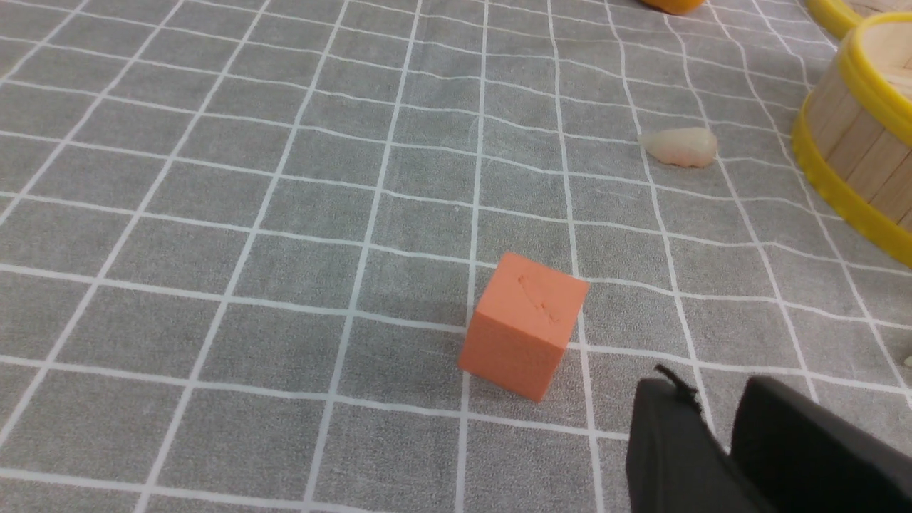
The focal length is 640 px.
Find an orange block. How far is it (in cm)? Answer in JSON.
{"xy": [524, 319], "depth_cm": 22.5}
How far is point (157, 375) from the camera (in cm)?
21.6
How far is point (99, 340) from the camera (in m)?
0.219
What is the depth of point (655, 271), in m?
0.308
